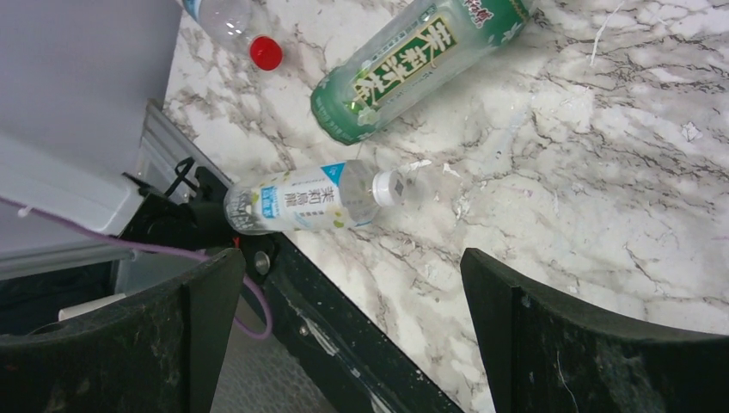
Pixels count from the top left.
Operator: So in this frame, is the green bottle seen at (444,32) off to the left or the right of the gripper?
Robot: right
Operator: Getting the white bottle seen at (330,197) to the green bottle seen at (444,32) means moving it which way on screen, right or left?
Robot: right
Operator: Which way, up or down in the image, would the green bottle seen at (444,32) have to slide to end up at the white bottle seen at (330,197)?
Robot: down
